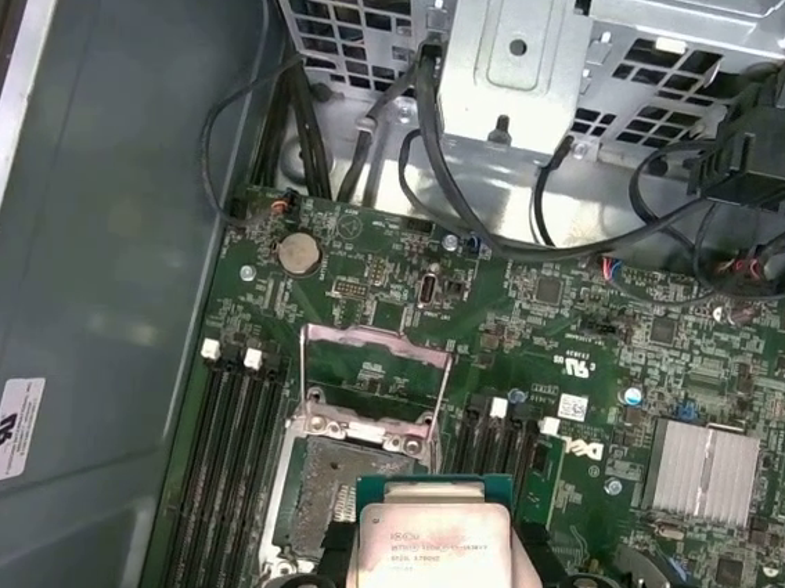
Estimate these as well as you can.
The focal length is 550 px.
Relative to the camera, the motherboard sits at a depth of 26.2 centimetres.
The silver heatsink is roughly 4.7 centimetres across.
